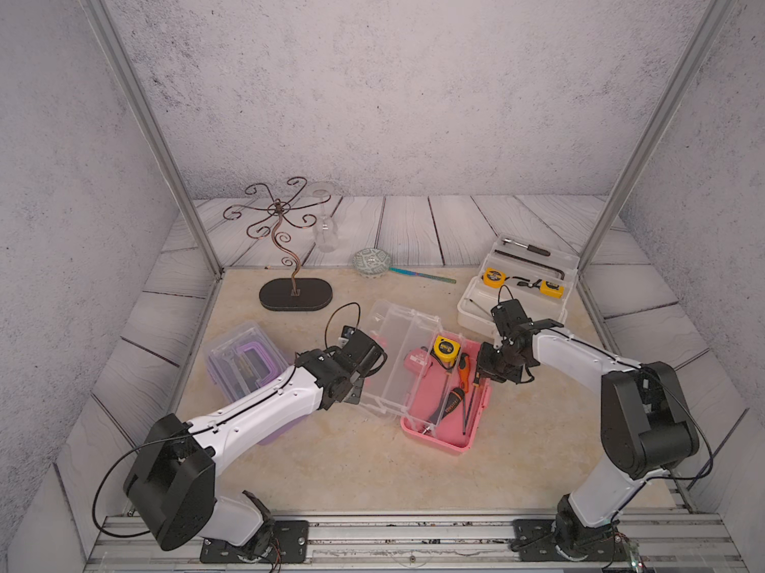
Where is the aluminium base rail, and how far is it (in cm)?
(697, 548), 73.4 cm
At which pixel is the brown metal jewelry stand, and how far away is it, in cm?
(295, 294), 114.4 cm
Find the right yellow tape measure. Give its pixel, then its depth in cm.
(558, 293), 103.9 cm
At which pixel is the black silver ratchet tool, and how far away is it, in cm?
(505, 240), 113.8 cm
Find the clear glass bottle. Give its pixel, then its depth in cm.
(326, 233), 107.0 cm
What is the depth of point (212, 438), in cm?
44.8
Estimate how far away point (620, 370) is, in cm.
51.8
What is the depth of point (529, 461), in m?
0.85
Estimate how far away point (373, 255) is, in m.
1.23
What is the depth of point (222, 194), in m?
1.06
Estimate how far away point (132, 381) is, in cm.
84.6
